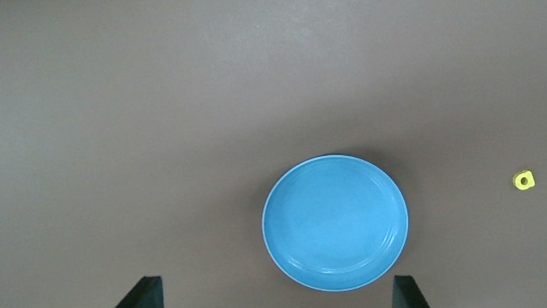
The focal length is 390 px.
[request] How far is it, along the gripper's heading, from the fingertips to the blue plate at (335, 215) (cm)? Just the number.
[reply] 37.2
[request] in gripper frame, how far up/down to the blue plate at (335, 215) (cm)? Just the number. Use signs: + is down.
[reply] 8.0
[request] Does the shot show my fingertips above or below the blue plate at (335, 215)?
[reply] Below
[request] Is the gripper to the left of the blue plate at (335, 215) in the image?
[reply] Yes
